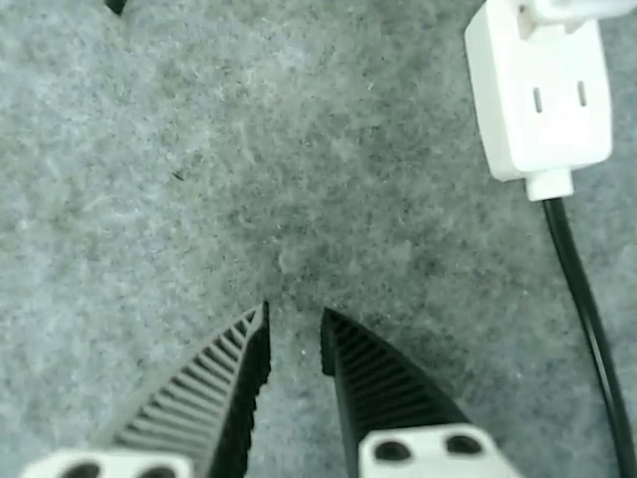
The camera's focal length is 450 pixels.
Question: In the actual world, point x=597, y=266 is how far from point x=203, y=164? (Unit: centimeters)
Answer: 11.1 cm or so.

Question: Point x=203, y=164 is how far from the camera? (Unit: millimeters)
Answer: It's roughly 120 mm from the lens.

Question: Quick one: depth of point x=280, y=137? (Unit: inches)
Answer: 4.7 in.

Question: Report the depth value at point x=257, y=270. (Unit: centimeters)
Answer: Around 12.2 cm.

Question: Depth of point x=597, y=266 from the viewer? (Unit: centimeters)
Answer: That's 12.5 cm.

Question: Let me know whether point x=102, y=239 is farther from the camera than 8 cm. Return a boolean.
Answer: True

